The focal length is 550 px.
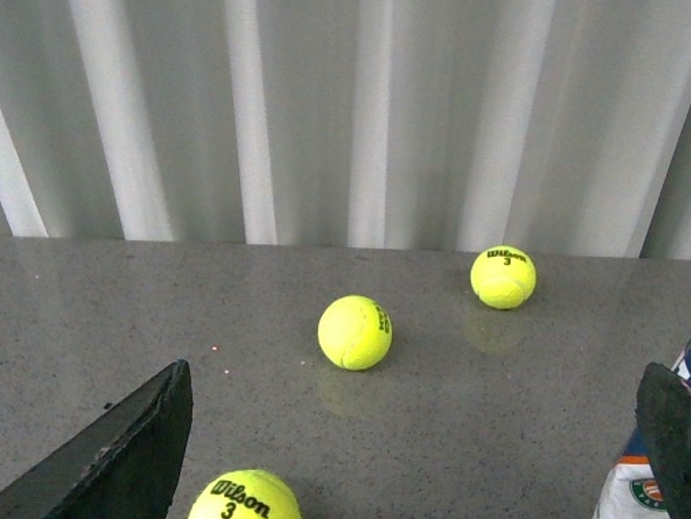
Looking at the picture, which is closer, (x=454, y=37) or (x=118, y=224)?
(x=454, y=37)

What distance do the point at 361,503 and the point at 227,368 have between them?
0.606 ft

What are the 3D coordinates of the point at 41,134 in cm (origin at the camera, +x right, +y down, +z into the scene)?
(-35.6, -14.6, 64.8)

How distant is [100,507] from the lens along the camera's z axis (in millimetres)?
71

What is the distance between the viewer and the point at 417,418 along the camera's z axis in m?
0.459

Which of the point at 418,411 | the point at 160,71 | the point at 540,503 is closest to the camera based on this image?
the point at 540,503

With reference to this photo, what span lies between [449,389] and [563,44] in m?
0.388

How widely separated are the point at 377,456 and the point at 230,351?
18.2 centimetres

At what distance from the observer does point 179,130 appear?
65.3 centimetres

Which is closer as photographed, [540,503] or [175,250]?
[540,503]

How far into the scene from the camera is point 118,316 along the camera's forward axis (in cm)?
56.4

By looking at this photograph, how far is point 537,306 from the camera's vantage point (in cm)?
61.7

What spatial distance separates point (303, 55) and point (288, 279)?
0.251m

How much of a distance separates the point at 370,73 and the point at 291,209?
19.7cm

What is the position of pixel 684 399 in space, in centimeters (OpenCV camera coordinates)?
(5.5, 2.3, 8.6)

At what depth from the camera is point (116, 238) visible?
0.739 m

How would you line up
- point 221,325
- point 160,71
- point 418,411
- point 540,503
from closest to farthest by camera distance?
1. point 540,503
2. point 418,411
3. point 221,325
4. point 160,71

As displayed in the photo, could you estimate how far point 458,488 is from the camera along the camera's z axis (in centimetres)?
40.1

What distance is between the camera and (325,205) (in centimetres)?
71.3

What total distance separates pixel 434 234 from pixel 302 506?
0.430m

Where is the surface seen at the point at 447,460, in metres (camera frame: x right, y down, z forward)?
(0.080, 0.158, 0.422)

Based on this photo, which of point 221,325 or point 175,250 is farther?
point 175,250

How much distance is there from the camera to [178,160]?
0.670 m
